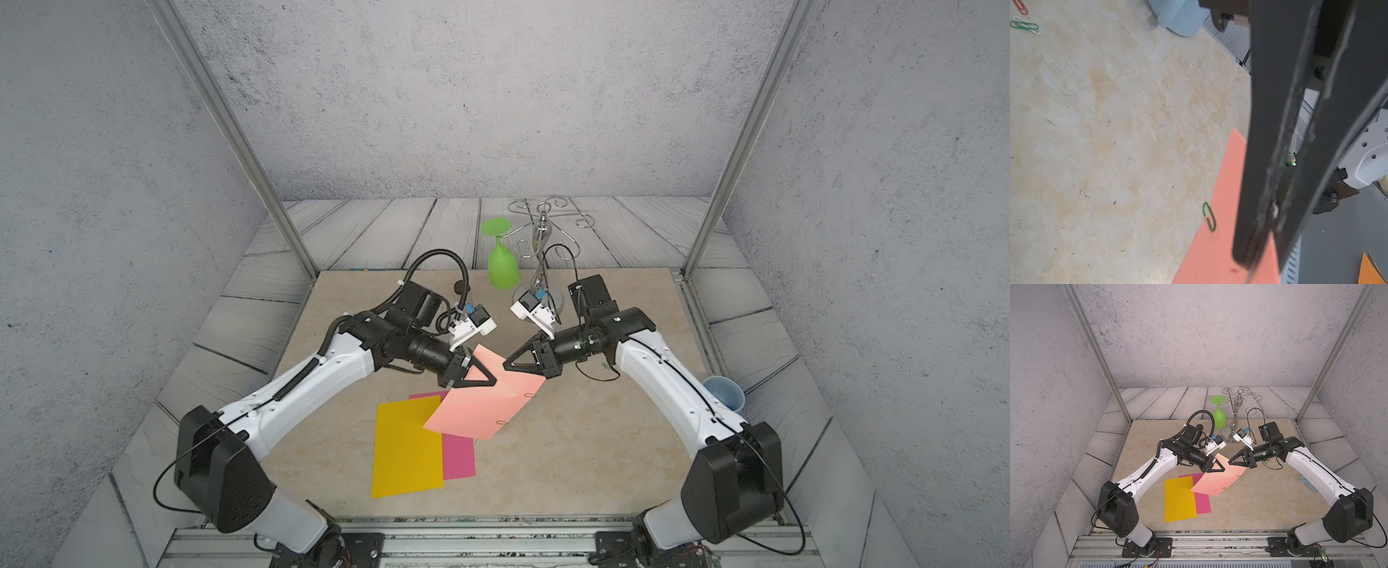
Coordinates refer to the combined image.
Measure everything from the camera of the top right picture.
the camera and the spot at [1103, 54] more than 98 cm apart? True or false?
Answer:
false
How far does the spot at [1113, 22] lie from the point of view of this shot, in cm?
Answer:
45.2
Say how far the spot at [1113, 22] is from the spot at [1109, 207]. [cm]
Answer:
25.7
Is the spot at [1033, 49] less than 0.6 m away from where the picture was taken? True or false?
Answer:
true
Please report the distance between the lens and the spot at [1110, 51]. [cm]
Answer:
42.6
